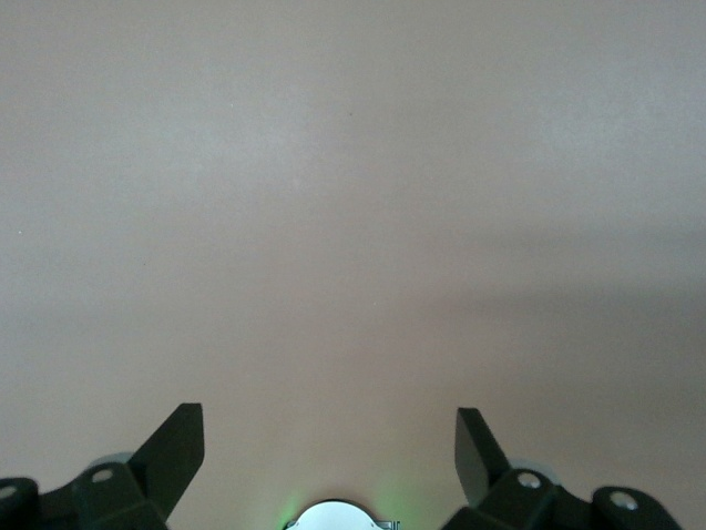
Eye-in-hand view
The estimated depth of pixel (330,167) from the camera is 609 mm.
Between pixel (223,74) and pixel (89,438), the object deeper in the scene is pixel (89,438).
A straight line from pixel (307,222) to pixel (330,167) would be 84 mm long.
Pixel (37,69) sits 610 mm from the camera.
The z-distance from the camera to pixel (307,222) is 624 mm.
